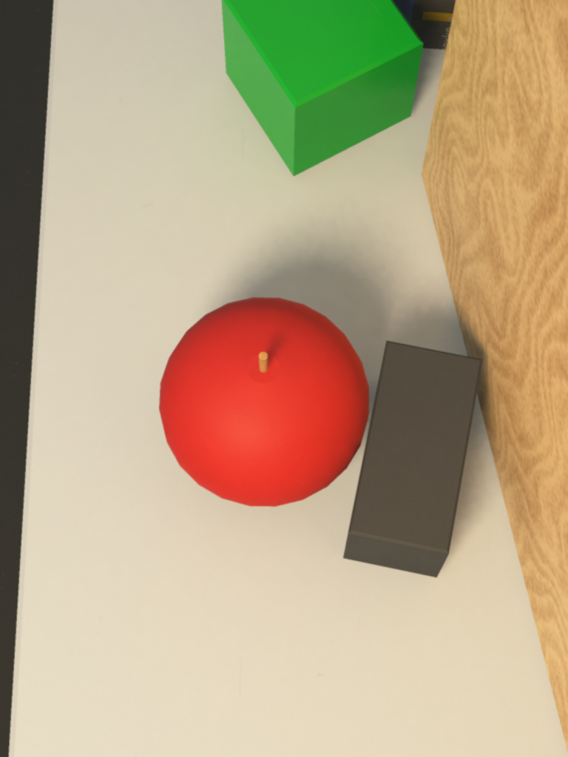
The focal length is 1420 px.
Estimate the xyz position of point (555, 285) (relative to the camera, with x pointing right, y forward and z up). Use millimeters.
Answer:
(68, 354, 23)

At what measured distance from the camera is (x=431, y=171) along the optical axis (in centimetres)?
48.3

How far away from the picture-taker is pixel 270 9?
0.468 metres

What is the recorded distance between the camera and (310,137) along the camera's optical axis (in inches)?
18.94

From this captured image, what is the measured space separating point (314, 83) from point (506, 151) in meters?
0.100

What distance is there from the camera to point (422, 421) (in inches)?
17.08

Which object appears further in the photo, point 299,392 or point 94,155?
point 94,155

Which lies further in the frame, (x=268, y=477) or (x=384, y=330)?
(x=384, y=330)

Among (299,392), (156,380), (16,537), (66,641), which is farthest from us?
(16,537)

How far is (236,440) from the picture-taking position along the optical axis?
1.351 feet

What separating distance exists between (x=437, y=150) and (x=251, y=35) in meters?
0.072

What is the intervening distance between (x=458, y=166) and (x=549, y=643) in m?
0.149

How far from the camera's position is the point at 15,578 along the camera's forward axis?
1.360 meters

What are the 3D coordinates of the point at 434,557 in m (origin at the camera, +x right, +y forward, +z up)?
(0.046, 0.428, -0.054)

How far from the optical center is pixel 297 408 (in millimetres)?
411

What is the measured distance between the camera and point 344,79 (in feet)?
1.508

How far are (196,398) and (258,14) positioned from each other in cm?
13.7

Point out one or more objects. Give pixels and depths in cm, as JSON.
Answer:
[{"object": "cube", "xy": [321, 71], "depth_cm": 46.0}]
